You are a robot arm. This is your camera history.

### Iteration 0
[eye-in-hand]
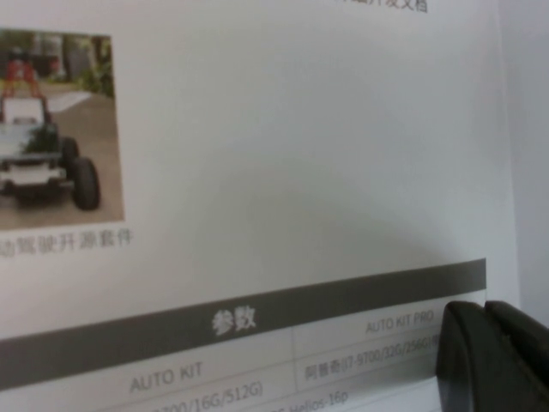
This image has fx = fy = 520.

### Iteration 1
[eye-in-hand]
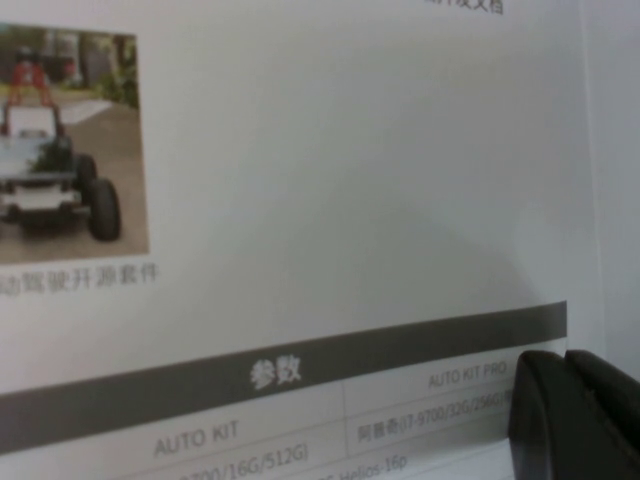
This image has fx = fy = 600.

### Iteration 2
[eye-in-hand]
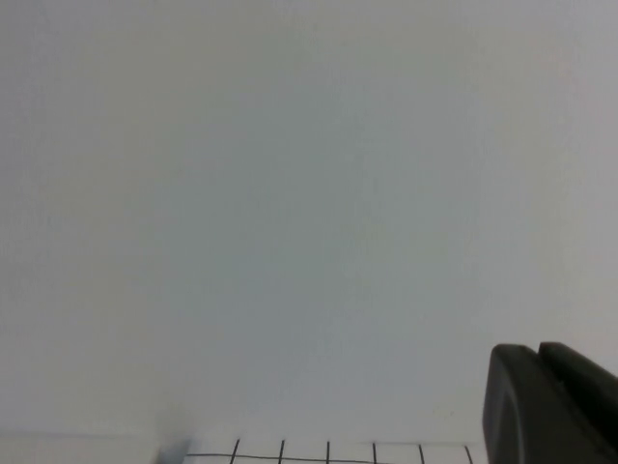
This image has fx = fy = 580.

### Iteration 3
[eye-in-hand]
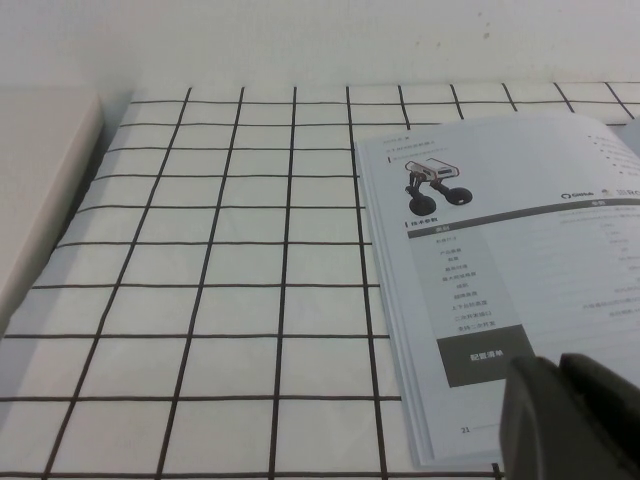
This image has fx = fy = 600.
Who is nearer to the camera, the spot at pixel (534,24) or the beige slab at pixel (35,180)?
When the spot at pixel (534,24) and the beige slab at pixel (35,180) are compared by distance to the camera, the closer is the beige slab at pixel (35,180).
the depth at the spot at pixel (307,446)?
Relative to the camera, the spot at pixel (307,446) sits at a depth of 31.2 cm.
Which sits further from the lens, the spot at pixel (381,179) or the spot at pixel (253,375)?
Ranking the spot at pixel (253,375) and the spot at pixel (381,179) by depth, the farther comes out as the spot at pixel (381,179).
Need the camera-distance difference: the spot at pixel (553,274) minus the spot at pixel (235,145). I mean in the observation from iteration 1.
The front-to-back separation from the spot at pixel (235,145) back to the spot at pixel (553,274) is 3.3 cm.
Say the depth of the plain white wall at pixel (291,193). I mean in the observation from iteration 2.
The plain white wall at pixel (291,193) has a depth from the camera of 58.5 cm.
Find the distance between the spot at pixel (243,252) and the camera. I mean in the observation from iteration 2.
Measured from the camera, the spot at pixel (243,252) is 61.2 cm away.
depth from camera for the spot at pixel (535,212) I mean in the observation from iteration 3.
The range from the camera to the spot at pixel (535,212) is 44.0 cm.
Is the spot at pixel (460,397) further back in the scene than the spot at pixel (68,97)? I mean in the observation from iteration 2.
yes
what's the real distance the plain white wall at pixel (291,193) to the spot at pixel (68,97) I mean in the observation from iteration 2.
The straight-line distance between the plain white wall at pixel (291,193) and the spot at pixel (68,97) is 23.0 cm.
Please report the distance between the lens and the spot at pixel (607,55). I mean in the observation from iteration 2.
The spot at pixel (607,55) appears at a camera distance of 51.7 cm.
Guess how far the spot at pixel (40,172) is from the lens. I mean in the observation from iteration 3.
The spot at pixel (40,172) lies at roughly 50.9 cm from the camera.
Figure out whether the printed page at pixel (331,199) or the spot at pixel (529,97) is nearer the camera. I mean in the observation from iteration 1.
Out of the spot at pixel (529,97) and the printed page at pixel (331,199), closest to the camera is the printed page at pixel (331,199).
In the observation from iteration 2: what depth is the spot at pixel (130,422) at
The spot at pixel (130,422) appears at a camera distance of 69.6 cm.
